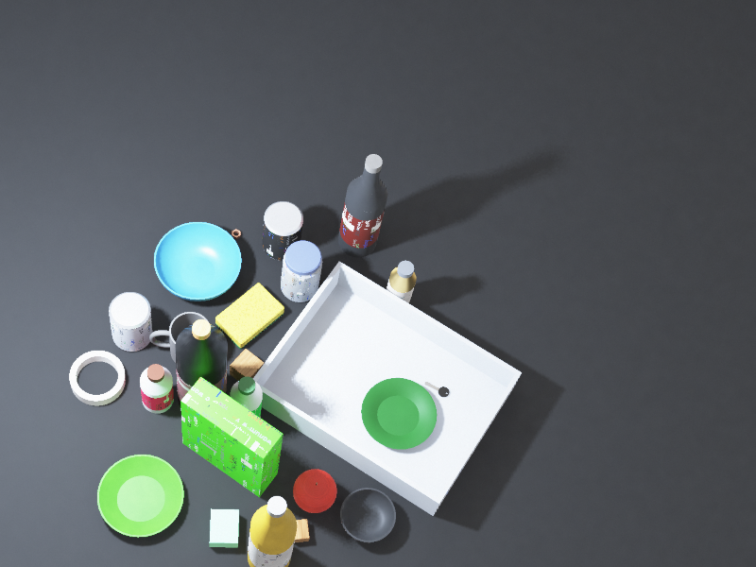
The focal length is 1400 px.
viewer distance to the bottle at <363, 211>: 2.56 m.
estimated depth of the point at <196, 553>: 2.44 m.
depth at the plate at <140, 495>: 2.47 m.
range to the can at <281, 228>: 2.61 m.
